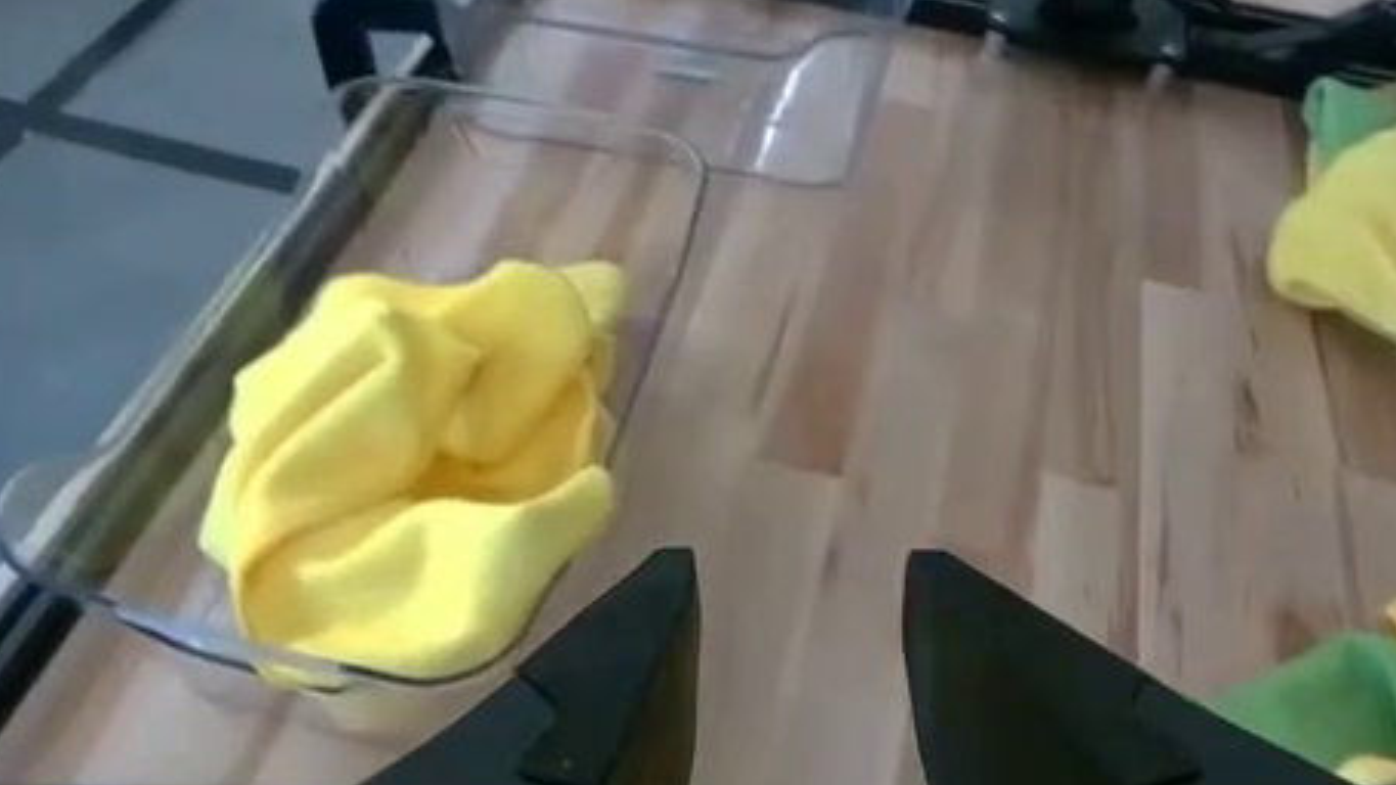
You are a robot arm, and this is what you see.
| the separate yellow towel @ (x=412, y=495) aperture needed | 12 centimetres |
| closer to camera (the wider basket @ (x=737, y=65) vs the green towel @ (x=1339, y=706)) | The green towel |
